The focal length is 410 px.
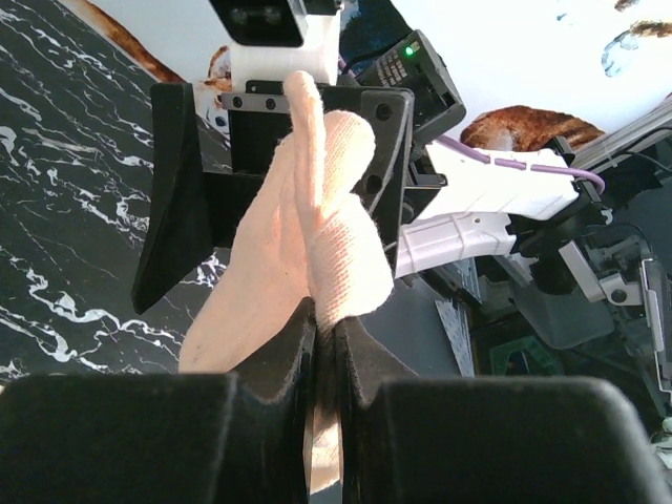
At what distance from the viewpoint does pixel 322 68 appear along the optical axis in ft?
0.69

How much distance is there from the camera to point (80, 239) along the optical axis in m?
0.44

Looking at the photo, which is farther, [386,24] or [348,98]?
[386,24]

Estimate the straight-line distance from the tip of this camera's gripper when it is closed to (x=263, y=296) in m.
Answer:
0.02

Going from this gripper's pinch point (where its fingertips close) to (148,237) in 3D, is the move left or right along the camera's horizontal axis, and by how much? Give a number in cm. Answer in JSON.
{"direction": "left", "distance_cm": 8.8}

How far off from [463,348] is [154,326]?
2.401 feet

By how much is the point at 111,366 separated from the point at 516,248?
469 mm

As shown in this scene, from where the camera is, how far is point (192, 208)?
22.7 cm

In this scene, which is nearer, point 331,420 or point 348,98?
point 331,420

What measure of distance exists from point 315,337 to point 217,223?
0.510 feet

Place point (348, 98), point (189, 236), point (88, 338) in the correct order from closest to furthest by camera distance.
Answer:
1. point (348, 98)
2. point (189, 236)
3. point (88, 338)

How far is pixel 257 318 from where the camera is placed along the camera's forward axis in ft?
0.49

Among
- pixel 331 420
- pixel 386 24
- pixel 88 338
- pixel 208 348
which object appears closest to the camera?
pixel 331 420

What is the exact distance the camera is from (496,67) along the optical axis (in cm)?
62.5

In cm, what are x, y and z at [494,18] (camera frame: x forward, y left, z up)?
(57.7, -23.5, 33.6)

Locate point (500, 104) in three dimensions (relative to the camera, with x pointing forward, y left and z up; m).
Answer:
(0.666, -0.281, 0.247)

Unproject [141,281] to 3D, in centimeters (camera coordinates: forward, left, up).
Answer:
(19.5, 8.9, -1.2)

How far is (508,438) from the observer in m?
0.03

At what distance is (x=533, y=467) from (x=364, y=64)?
2.285ft

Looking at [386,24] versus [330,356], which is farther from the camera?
[386,24]

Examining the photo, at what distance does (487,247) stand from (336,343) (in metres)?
0.44

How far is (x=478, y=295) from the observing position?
3.564ft

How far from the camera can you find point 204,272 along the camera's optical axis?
538 mm

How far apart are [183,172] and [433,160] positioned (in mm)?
227

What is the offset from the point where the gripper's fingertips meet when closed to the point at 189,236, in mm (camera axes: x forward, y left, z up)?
(79, 76, 29)

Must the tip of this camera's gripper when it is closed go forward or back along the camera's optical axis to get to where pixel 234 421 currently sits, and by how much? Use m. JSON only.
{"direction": "back", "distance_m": 0.112}

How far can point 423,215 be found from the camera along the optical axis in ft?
1.28
